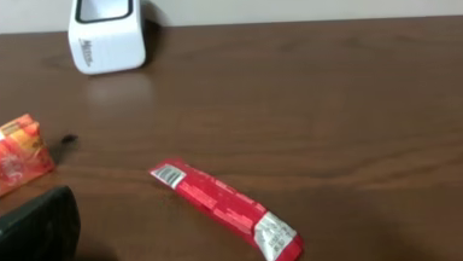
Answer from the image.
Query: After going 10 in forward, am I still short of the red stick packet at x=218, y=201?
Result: No
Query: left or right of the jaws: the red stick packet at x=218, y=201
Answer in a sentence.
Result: Horizontally, the red stick packet at x=218, y=201 is offset from the gripper to the left.
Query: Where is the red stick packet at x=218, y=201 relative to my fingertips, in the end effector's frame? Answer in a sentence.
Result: The TCP reaches the red stick packet at x=218, y=201 after a tool-frame translation of 1.5 in left, 5.3 in down and 6.0 in forward.
